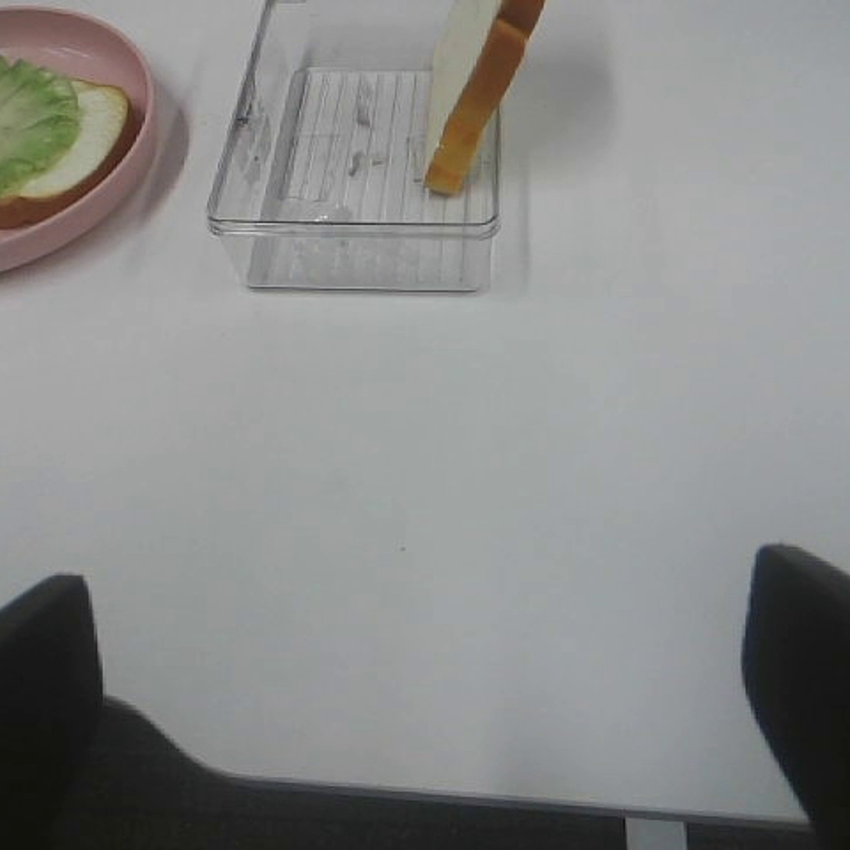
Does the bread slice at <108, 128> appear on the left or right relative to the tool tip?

Left

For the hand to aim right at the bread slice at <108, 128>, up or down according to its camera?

Up

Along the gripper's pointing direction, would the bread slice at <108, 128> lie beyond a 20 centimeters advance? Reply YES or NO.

YES

